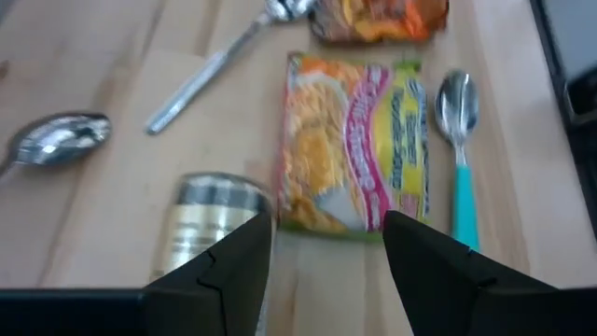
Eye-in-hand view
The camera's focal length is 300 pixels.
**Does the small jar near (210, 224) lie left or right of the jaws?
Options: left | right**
left

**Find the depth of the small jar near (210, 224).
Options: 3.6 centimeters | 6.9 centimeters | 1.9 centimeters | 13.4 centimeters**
13.4 centimeters

